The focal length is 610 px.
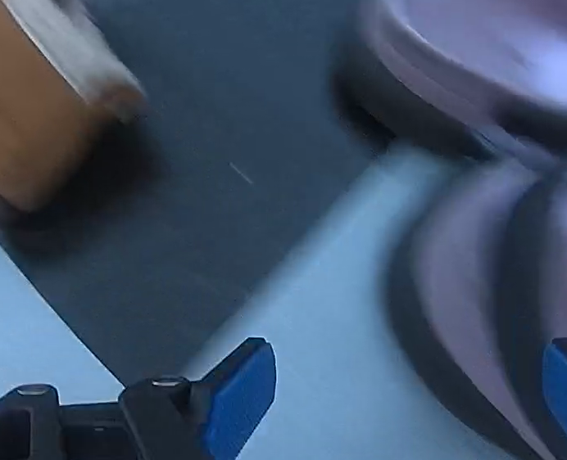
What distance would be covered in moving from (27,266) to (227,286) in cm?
10.0

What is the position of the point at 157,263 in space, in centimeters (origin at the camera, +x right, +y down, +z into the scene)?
(-5.8, 1.5, 27.8)

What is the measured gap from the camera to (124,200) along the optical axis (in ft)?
0.951

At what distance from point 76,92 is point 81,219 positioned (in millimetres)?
63

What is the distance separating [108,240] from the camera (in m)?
0.283

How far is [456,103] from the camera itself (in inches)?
10.61

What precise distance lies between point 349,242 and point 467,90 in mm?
88

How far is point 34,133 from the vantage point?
0.258 m

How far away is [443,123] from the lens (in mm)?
280

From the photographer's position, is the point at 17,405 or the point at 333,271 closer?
the point at 17,405

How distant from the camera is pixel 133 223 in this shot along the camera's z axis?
0.285m

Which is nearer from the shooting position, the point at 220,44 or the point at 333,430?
the point at 333,430

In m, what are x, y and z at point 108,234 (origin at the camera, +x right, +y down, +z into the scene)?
(-0.084, 0.002, 0.284)

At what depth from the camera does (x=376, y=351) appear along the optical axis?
261 mm

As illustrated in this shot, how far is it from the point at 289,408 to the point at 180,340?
0.183ft

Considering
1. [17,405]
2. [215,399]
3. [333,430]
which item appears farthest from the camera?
[333,430]

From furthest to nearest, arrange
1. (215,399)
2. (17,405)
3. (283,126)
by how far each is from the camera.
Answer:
(283,126) → (215,399) → (17,405)

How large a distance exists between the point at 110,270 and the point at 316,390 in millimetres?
108

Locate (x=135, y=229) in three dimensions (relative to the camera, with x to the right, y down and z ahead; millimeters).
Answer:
(-70, 0, 284)

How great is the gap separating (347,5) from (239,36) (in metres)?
0.064

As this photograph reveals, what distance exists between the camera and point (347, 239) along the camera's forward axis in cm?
28.1

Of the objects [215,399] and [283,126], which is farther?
[283,126]

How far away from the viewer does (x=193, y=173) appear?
0.294 meters
